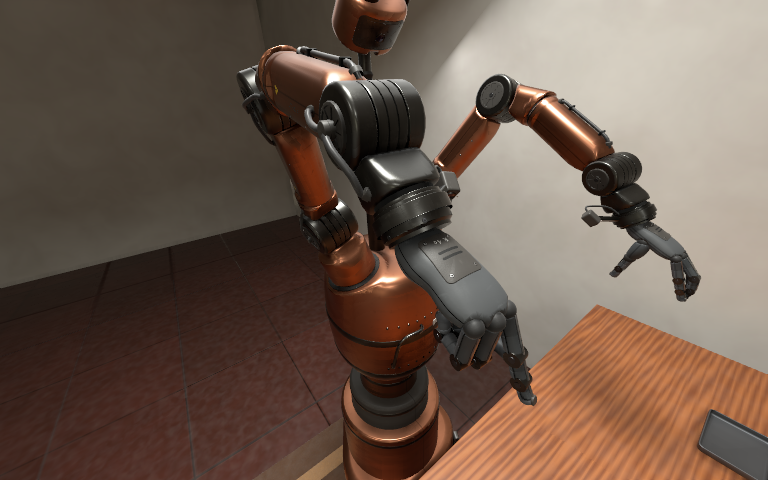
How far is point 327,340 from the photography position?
2.13 meters

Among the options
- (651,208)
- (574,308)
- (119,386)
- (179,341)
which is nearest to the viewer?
(651,208)

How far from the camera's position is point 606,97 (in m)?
1.14

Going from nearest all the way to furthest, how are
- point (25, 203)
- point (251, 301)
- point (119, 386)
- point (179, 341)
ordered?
point (119, 386) < point (179, 341) < point (251, 301) < point (25, 203)

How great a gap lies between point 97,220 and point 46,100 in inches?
50.42

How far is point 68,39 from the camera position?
284.6cm

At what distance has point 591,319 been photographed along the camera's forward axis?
1.11 meters

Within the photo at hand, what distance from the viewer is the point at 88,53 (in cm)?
295.0

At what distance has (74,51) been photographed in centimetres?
289.2

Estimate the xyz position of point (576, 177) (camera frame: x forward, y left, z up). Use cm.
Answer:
(130.0, -87.8, 28.5)

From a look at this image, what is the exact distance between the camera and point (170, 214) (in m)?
3.79

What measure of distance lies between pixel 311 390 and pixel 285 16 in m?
3.69

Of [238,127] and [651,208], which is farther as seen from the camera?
[238,127]

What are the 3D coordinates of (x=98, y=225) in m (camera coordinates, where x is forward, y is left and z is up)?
(3.398, 3.406, 0.173)

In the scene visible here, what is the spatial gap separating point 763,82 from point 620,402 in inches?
40.42

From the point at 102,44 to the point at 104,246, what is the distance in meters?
2.24

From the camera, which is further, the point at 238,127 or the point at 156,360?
the point at 238,127

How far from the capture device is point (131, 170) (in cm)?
342.3

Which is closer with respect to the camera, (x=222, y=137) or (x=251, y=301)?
(x=251, y=301)

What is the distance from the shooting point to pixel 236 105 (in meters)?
3.85

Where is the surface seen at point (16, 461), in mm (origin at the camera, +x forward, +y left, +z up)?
(1465, 1890, -1139)

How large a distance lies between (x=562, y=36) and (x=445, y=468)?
1.60m

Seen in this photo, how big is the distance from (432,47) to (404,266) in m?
1.94
